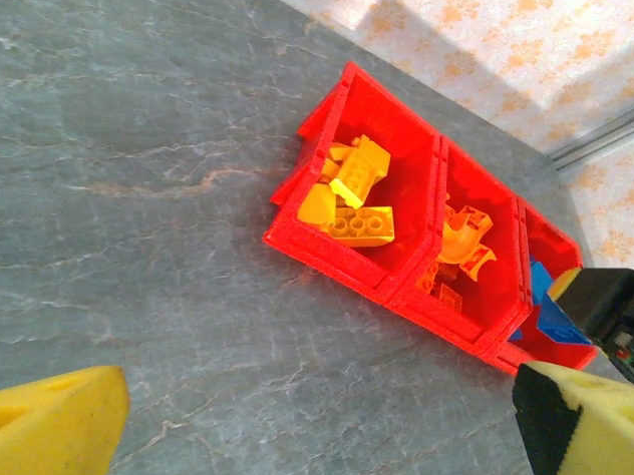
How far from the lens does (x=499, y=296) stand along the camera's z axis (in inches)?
14.98

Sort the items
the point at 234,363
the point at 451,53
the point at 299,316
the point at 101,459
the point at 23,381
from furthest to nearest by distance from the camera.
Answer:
1. the point at 451,53
2. the point at 299,316
3. the point at 234,363
4. the point at 23,381
5. the point at 101,459

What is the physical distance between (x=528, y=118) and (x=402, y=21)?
0.322 metres

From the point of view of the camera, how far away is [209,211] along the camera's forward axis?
0.311m

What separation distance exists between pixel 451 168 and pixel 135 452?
367mm

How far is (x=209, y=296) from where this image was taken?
0.285m

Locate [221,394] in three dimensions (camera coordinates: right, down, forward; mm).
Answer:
(-65, 106, 264)

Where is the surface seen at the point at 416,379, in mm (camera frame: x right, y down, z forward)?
(92, 131, 364)

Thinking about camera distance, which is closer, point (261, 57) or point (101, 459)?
point (101, 459)

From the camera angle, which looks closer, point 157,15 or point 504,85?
point 157,15

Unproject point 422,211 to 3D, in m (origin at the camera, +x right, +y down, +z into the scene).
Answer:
(0.091, -0.022, 0.340)

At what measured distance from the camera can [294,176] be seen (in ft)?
1.005

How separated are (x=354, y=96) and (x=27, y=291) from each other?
298mm

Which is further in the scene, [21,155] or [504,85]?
[504,85]

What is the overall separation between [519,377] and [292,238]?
22.0 cm

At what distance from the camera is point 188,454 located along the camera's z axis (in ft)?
0.788

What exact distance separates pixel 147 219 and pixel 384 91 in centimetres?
23.8

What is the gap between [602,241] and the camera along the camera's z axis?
2.317 ft

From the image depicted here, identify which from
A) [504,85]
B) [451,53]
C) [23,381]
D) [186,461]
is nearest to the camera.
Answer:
[23,381]

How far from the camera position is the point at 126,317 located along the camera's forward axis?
25.0 centimetres

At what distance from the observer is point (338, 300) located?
348mm

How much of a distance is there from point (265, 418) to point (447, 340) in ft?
0.610

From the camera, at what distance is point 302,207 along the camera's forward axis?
31.9cm
